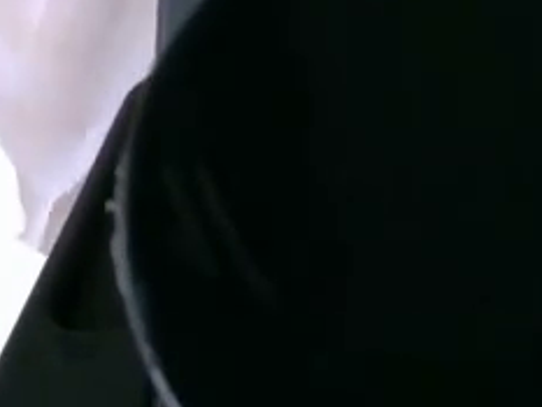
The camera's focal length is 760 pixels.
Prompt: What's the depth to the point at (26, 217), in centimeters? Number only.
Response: 21.4

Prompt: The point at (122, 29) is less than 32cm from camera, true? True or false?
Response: true

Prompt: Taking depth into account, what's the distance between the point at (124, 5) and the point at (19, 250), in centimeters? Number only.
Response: 8.5

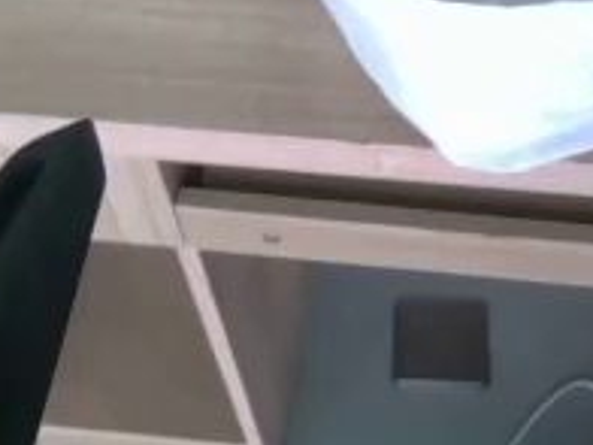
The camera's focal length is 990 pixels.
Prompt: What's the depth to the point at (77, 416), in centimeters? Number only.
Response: 104.3

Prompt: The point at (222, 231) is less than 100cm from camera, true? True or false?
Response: true

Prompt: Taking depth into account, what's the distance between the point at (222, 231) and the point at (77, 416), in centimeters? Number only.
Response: 50.4

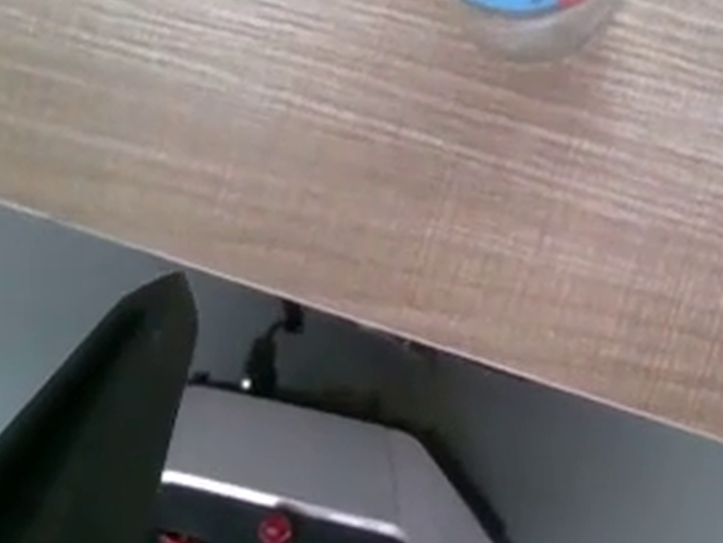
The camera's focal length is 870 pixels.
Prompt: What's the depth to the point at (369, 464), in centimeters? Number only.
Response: 84.8

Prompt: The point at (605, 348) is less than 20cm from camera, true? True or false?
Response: false

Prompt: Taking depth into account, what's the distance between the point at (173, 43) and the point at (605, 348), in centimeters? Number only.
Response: 17.4

